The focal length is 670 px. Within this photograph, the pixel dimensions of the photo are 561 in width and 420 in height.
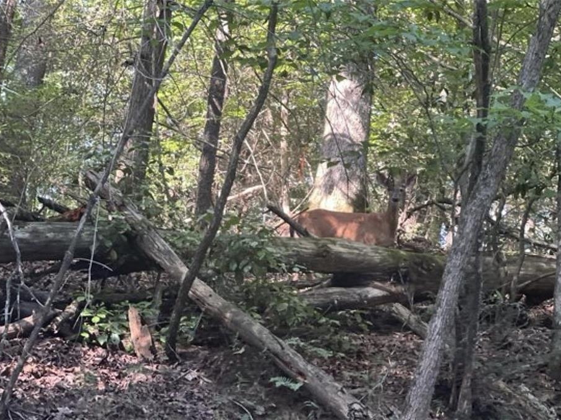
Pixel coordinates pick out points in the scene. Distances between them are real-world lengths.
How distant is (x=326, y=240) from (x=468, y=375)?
2665 millimetres

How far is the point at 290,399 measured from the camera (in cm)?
601

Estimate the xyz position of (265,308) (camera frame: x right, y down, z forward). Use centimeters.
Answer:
(-16, 103, 704)

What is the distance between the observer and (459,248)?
507 centimetres

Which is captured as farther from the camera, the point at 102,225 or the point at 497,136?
the point at 102,225

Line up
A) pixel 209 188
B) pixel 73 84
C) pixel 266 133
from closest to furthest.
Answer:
pixel 73 84 < pixel 209 188 < pixel 266 133

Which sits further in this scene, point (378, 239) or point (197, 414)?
point (378, 239)

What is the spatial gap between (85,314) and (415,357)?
335cm

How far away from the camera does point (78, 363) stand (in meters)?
6.03

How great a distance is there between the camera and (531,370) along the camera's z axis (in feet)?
20.5

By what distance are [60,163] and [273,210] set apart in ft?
8.54

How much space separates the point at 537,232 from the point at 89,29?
6.66 meters

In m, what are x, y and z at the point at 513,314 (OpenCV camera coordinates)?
(2.12, 0.95, 6.19)

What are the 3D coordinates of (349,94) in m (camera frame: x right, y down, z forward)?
(1.10, -1.83, 10.75)

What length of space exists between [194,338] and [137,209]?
1.49 metres

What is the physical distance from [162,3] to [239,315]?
293 cm

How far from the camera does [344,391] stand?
5.73m

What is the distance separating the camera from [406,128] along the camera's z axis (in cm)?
766

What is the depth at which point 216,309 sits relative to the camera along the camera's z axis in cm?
651

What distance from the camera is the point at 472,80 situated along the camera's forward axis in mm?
6124

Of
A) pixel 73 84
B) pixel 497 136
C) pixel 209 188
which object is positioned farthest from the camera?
pixel 209 188

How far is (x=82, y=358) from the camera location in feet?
20.1

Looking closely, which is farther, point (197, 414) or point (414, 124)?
point (414, 124)
